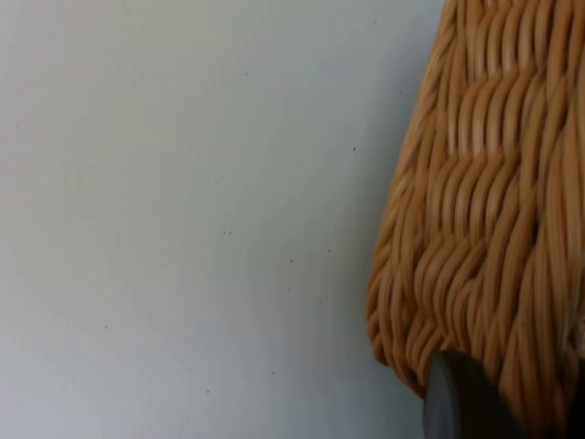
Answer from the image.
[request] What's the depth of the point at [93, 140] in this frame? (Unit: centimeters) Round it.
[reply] Approx. 19 centimeters.
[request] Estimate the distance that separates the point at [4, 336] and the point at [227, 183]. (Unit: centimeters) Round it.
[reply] Approx. 10 centimeters.
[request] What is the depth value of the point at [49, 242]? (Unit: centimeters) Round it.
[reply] Approx. 18 centimeters.
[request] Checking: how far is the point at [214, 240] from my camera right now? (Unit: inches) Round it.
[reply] Approx. 9 inches.
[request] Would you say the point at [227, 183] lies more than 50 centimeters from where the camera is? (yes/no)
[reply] No.
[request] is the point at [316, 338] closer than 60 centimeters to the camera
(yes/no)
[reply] Yes.
